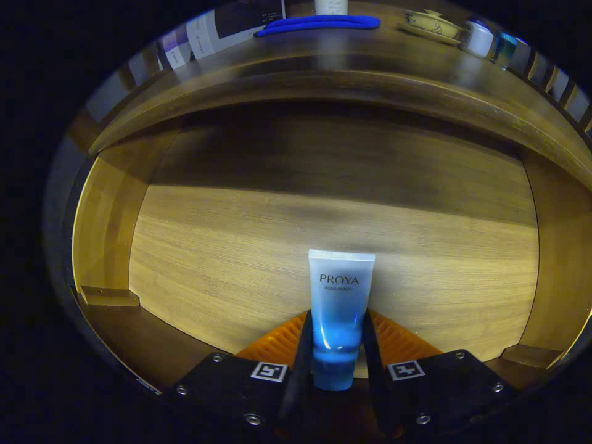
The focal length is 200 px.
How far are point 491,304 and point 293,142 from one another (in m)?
0.24

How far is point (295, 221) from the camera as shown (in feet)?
0.50

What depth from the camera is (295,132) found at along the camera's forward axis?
168 millimetres

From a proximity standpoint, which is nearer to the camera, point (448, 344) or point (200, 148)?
point (448, 344)

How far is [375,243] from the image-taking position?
0.13m

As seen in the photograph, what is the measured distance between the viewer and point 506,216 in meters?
0.11

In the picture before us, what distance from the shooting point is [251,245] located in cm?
15.8

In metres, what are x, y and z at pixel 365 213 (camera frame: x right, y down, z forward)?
(0.051, -0.008, 0.141)

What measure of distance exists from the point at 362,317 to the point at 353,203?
0.303 ft

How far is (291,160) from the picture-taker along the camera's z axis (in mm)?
163

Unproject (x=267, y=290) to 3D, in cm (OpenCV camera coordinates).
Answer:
(-2.3, 5.9, 14.6)

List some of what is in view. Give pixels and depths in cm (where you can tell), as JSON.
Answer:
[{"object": "pale-blue plastic tube", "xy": [340, 296], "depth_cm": 10.2}, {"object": "dark wooden counter", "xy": [368, 56]}]

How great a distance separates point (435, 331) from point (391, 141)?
0.609 feet

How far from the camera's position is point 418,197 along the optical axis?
135 millimetres

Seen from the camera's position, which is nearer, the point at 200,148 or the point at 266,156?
the point at 266,156

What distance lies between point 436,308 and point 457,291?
0.03 m

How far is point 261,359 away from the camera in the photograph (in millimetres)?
70
